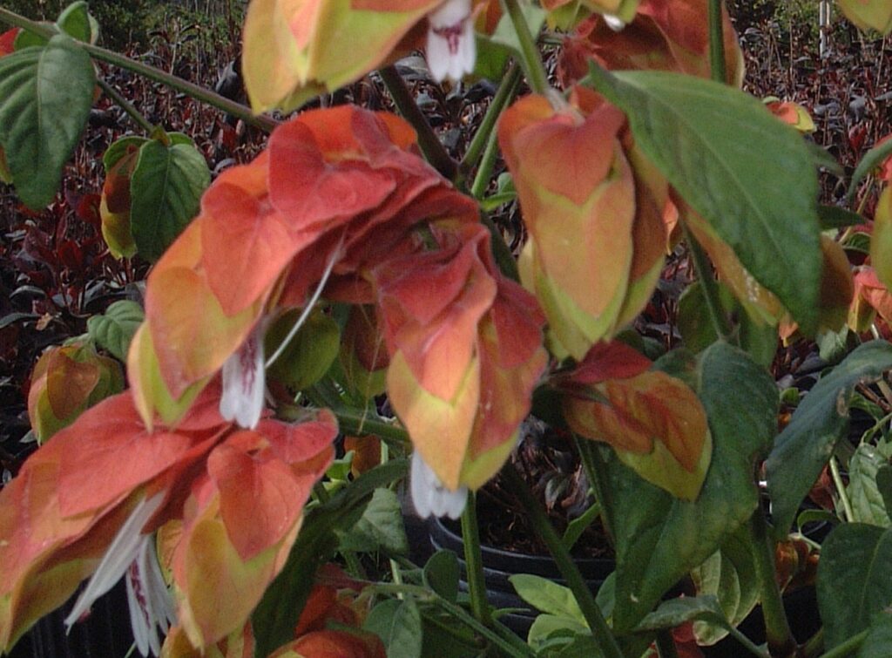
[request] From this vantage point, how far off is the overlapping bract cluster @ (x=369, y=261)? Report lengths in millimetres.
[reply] 236 millimeters
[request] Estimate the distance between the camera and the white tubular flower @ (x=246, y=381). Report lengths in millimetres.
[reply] 233 millimeters
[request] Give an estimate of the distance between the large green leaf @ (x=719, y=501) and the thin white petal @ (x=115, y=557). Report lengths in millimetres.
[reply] 101 millimeters
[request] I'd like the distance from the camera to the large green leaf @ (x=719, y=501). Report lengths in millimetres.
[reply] 268 millimeters
